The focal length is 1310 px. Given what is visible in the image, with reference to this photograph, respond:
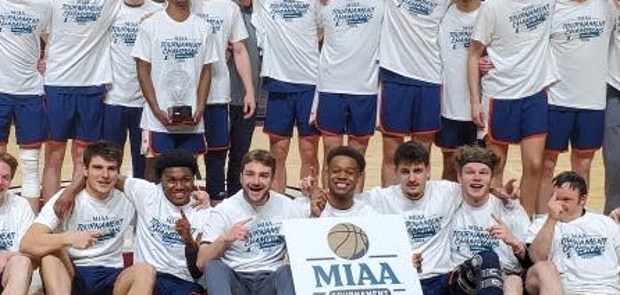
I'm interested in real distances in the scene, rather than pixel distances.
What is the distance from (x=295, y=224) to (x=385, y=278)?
581mm

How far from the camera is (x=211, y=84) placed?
8.89m

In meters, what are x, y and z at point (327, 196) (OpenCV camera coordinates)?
(0.10, 0.28, 7.43)

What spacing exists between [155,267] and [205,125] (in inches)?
75.5

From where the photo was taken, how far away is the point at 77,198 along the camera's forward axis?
7371 mm

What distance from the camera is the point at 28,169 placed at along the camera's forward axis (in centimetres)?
925

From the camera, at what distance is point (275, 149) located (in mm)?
9462

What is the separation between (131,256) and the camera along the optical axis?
890 cm

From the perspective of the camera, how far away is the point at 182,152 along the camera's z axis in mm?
7719

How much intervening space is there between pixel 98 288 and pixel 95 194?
537mm

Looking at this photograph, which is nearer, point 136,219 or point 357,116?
point 136,219

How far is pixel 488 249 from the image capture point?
7448 millimetres

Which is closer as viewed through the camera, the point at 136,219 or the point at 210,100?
the point at 136,219

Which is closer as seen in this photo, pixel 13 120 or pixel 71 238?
pixel 71 238

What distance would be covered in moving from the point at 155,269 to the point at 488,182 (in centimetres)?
196

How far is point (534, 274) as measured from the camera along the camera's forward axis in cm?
724

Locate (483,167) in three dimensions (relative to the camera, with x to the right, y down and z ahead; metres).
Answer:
(0.98, 0.11, 7.47)

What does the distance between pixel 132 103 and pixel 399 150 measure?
7.27 feet

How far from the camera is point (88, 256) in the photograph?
740cm

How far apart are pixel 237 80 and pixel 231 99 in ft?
0.47

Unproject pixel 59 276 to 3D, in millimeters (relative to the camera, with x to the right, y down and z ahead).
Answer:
(-1364, 699, 7069)
